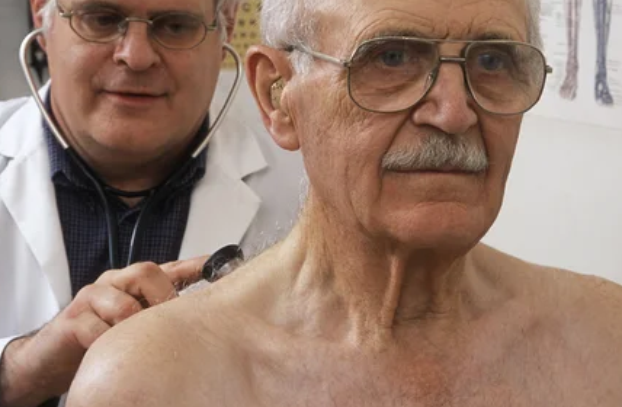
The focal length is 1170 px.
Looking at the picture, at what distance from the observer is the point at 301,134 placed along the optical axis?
3.85 feet

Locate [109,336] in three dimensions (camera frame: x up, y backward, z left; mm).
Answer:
(-133, -1175, 201)

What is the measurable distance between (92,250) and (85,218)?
0.06 meters

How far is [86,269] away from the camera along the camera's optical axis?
1860 millimetres

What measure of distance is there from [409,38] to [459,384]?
362 mm

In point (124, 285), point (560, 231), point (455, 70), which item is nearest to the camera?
point (455, 70)

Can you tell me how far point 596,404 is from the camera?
3.98 ft

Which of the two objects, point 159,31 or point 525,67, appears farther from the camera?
point 159,31

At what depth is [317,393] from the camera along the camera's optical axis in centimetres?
116

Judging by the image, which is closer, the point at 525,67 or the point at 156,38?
the point at 525,67

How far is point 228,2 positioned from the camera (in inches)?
75.7

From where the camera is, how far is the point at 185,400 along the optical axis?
1.13 meters

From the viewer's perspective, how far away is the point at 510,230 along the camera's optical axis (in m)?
1.83

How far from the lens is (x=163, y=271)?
140 cm

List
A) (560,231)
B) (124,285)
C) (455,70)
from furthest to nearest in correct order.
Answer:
1. (560,231)
2. (124,285)
3. (455,70)

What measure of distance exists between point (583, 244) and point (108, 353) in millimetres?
749

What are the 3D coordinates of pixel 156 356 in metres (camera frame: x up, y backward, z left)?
(-0.15, -1.14, 0.15)

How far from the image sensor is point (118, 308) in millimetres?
1334

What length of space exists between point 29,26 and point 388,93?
1.85m

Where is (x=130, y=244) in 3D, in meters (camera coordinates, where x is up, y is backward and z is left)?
(-0.06, -1.84, 0.28)

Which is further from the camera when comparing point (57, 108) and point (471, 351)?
point (57, 108)

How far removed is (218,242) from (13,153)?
1.28ft

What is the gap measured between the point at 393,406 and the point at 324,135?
0.28 metres
